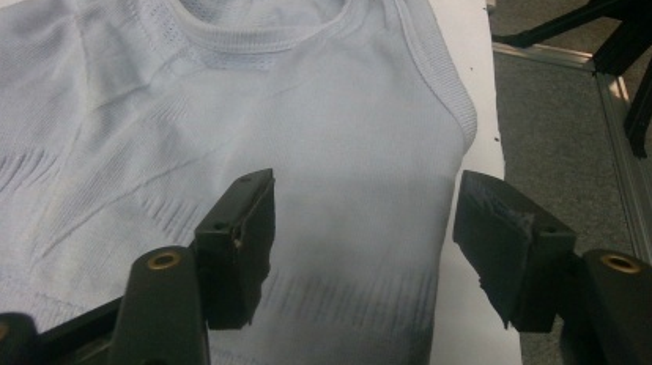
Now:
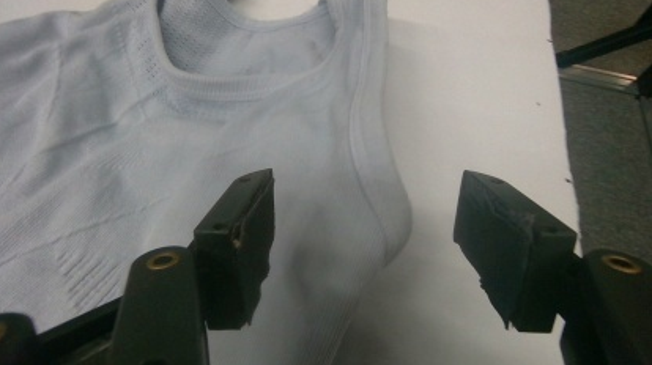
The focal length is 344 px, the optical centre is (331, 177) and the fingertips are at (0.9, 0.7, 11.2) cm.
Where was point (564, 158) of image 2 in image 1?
[495, 120]
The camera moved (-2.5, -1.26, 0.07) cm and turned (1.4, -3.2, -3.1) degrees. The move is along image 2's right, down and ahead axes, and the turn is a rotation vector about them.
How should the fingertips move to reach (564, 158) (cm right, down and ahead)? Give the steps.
Match in image 1: (495, 120)
Lens distortion: small
Corrected for the turn = (495, 120) rotated by (-1.4, 3.2, 3.1) degrees = (521, 137)
Shift in x = 521 − 564 = -43 px
Pixels from centre = 521 − 331 = 190 px
Depth = (focal length × move right − pixels from centre × move ahead) / shift = (344 × (-2.5) − 190 × 0.07) / (-43) = (-860 − 13.3) / (-43) = -873.3 / (-43) = 20.3 cm
Right of the camera ≈ 13.9 cm
Down from the camera ≈ -1.1 cm
From the fingertips = (right, down, depth) − fingertips = (13.9, -1.1, 20.3) − (0.9, 0.7, 11.2) = (13.0, -1.8, 9.1) cm
Is that point where the fingertips would close? no
